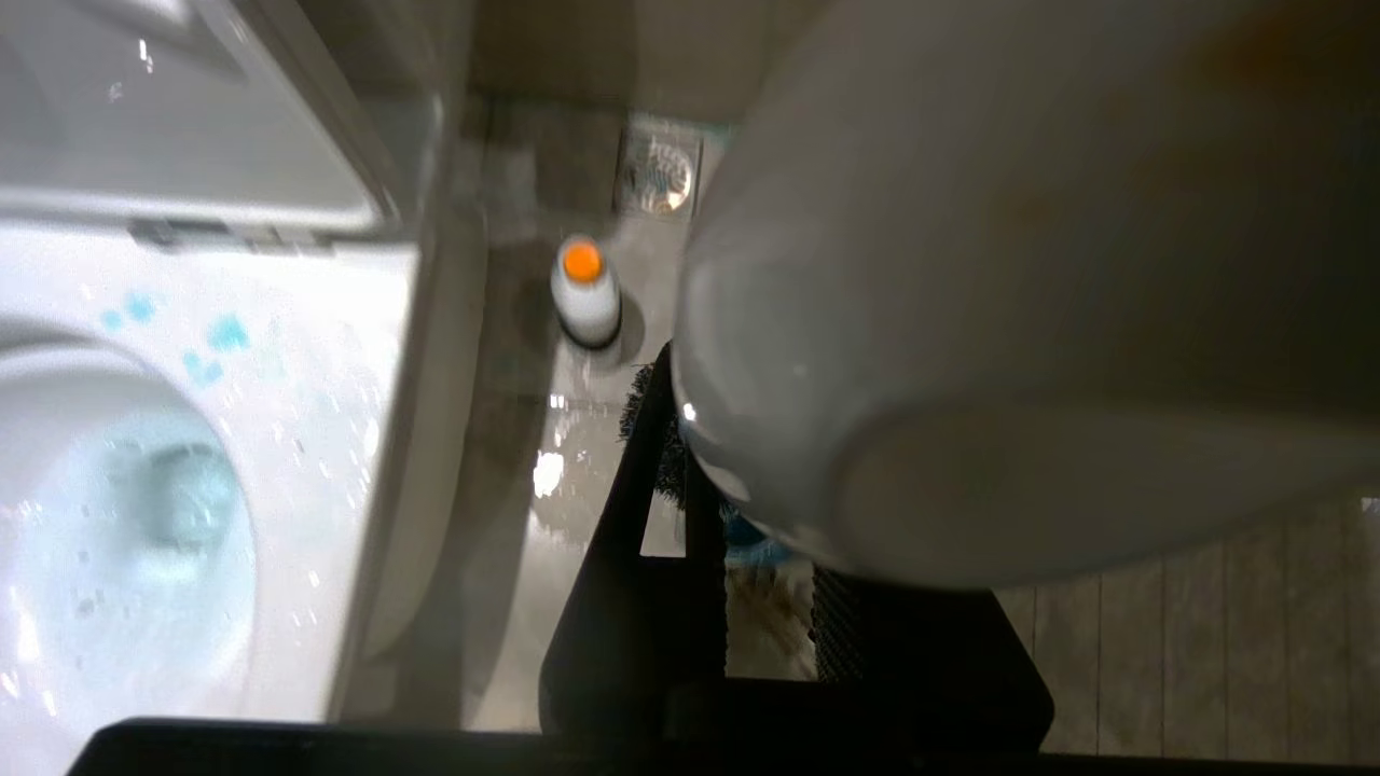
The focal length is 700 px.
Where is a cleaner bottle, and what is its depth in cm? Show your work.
Location: (587, 294)
Opposite edges: (553, 302), (617, 282)
Span in the image = sqrt((617 - 553)^2 + (302 - 282)^2) = 67 px
True span: about 5.7 cm
Distance from the camera = focal length * true span / span in the image = 700 * 5.7 / 67 = 59.6 cm
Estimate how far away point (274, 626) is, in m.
0.369
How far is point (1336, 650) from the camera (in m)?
0.852
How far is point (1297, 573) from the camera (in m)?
0.861
